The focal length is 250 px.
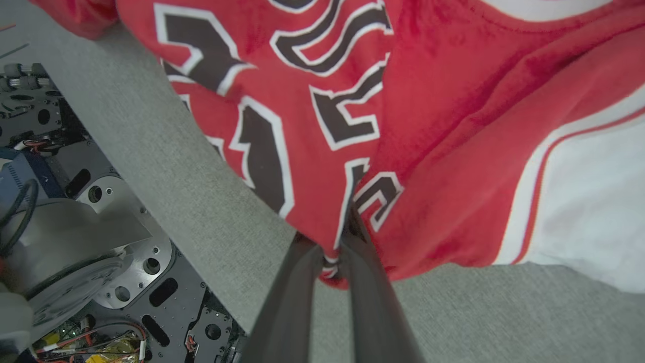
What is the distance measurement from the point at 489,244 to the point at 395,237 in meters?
0.042

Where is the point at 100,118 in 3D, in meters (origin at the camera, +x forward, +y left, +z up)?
(0.152, 0.140, 0.039)

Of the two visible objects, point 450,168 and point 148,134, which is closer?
point 450,168

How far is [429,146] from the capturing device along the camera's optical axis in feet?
0.369

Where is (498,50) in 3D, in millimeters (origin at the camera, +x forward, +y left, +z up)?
(104, -77, 56)

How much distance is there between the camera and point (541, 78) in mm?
101

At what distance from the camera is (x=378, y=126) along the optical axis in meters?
0.107

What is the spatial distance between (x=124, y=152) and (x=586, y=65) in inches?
9.36

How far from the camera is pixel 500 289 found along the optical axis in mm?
118

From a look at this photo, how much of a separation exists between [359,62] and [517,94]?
0.227 feet

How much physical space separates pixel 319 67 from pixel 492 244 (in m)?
0.110

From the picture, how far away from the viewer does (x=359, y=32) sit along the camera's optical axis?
4.17 inches

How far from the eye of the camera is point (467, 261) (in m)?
0.113

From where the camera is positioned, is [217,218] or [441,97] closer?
[441,97]

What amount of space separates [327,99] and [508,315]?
0.135m

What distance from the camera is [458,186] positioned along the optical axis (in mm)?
104

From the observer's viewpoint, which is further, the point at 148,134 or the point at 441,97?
the point at 148,134

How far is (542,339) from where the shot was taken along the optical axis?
4.52 inches

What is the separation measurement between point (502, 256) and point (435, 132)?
6.6cm

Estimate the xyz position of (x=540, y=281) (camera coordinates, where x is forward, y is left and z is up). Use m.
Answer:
(0.116, -0.107, -0.050)

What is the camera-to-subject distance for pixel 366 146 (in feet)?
0.348
